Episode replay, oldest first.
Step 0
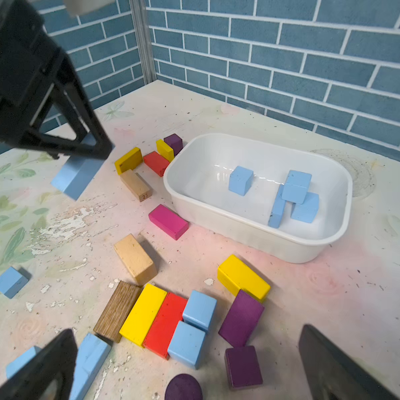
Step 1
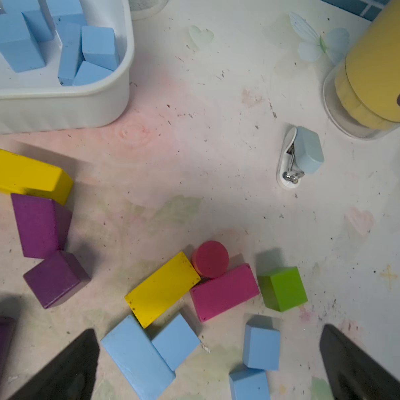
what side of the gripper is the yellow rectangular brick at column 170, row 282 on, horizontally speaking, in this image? left
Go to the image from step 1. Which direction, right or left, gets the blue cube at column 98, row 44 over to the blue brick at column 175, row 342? right
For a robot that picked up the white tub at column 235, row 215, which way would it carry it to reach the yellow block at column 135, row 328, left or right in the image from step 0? left
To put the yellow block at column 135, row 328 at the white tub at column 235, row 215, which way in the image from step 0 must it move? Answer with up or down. up
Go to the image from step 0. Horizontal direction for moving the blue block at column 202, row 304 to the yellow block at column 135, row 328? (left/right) left
